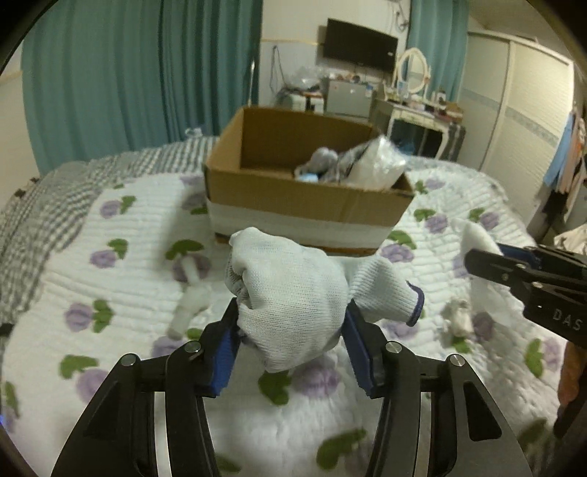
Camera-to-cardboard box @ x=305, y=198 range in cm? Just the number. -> 20.9
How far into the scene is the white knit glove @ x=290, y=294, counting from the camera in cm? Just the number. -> 9.9
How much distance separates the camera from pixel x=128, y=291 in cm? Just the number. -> 21.6
